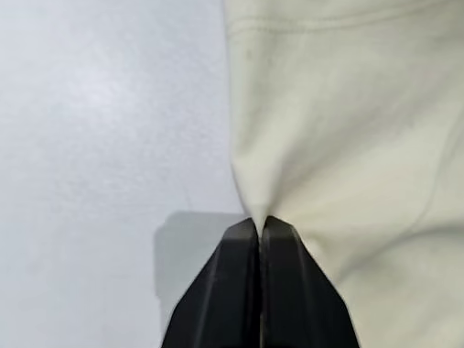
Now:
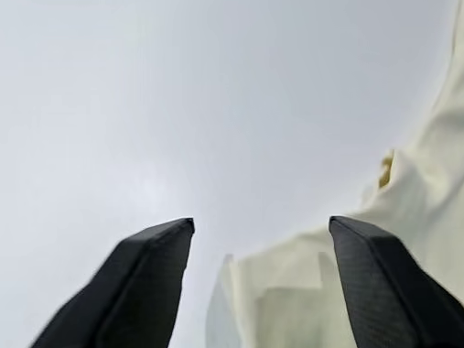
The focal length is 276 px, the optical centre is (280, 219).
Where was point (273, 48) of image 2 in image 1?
out of view
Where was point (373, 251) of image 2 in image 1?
on the gripper
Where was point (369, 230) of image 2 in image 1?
on the gripper
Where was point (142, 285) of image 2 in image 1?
on the gripper
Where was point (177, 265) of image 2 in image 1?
on the gripper
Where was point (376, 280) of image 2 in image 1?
on the gripper
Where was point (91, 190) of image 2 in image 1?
out of view
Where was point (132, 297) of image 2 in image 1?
on the gripper
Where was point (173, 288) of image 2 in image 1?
on the gripper
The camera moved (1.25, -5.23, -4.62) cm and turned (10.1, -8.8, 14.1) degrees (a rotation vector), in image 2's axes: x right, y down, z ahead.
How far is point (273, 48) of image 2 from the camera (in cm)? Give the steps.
In image 1: out of view, so can't triangulate
Estimated depth ~ 17.9 cm
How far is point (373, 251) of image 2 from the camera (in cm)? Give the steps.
In image 1: it moves with the camera, so can't triangulate
Estimated depth ~ 6.7 cm
